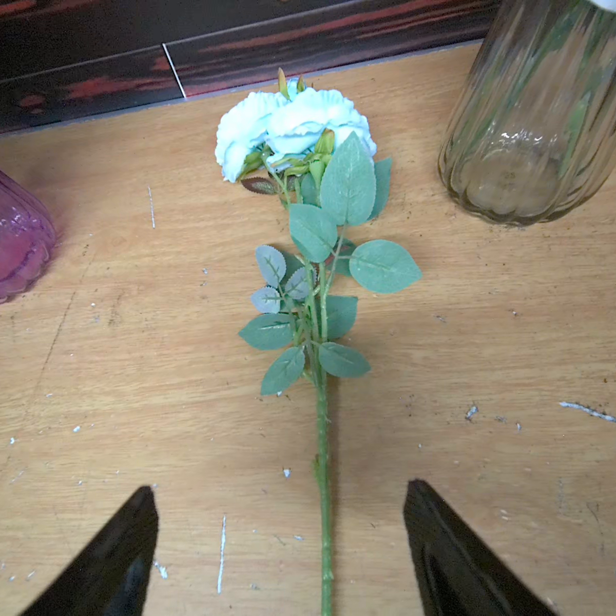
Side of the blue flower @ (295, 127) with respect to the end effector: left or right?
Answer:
Right.
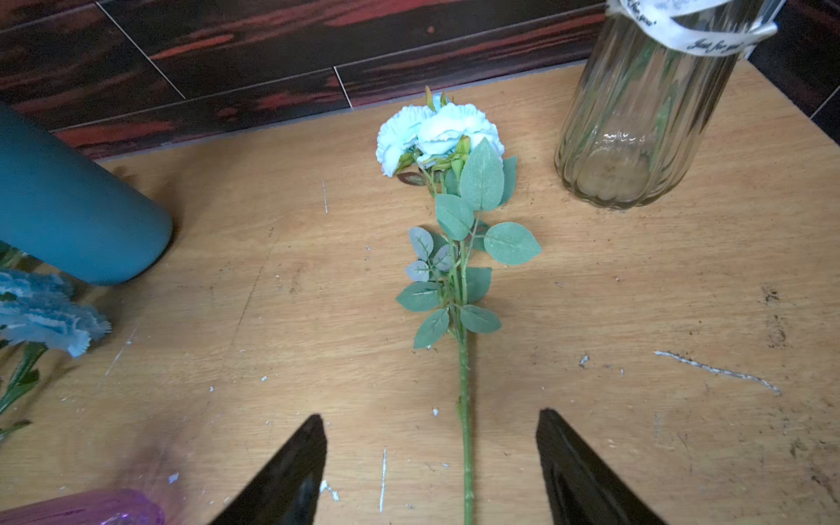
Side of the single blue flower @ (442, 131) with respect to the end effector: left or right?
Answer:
Right.
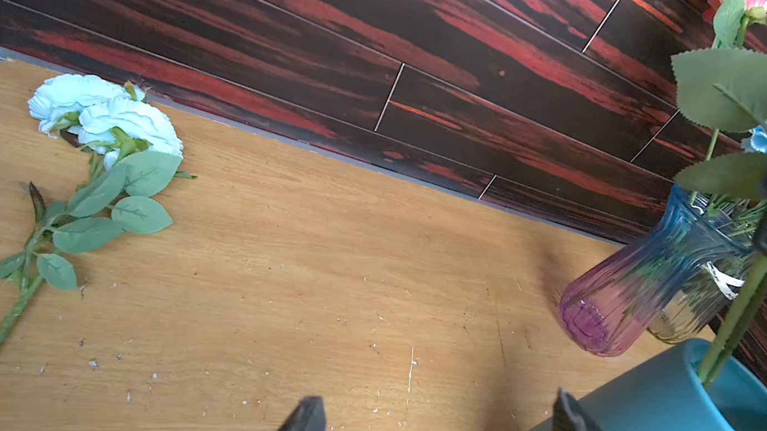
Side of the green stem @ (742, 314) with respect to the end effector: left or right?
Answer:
Right.
